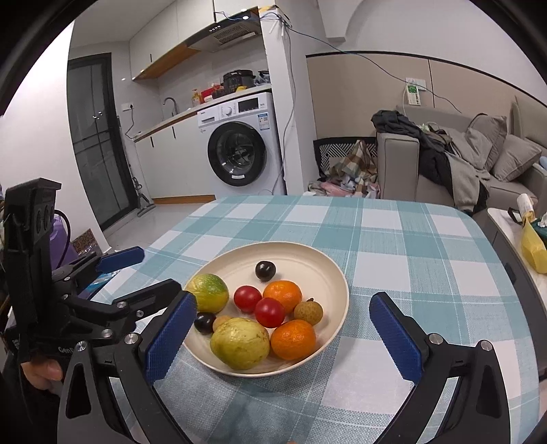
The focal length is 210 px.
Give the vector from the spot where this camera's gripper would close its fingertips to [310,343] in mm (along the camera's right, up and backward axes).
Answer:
(21, -53, -30)

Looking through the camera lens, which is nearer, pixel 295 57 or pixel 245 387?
pixel 245 387

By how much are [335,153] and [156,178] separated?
1.881 m

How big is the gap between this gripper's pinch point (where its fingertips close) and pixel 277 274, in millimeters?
150

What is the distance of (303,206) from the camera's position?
464 mm

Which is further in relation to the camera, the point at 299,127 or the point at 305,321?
the point at 299,127

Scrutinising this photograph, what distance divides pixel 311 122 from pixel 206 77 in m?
1.282

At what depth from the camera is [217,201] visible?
574 millimetres

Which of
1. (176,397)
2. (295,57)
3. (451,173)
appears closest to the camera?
(176,397)

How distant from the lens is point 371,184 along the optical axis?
131.2 cm

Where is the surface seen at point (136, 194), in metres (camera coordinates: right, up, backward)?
(-1.716, 0.503, -1.991)

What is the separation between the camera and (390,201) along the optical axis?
431mm

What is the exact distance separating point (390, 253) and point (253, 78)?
185.9cm

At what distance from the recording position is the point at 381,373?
0.145 metres

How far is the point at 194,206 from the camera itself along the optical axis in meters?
1.907

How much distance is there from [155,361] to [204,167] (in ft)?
5.977

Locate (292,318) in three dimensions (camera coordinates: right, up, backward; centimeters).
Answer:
(1.0, -8.7, -21.1)

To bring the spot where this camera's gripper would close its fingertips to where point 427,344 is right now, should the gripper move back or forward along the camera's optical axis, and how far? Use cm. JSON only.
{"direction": "back", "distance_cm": 7.0}

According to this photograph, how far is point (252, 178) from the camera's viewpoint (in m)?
1.394

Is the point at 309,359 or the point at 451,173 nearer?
the point at 309,359

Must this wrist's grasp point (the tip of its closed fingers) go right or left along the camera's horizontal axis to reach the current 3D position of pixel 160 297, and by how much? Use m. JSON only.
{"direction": "left", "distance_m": 0.086}

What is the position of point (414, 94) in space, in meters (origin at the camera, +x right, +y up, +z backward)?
(1.021, 1.111, -1.103)

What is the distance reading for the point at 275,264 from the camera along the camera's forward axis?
0.963 ft

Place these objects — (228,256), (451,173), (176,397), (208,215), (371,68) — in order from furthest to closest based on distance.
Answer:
(371,68) → (451,173) → (208,215) → (228,256) → (176,397)

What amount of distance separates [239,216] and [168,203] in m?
2.071

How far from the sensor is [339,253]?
0.999 feet

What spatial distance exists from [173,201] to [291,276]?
2.205 metres
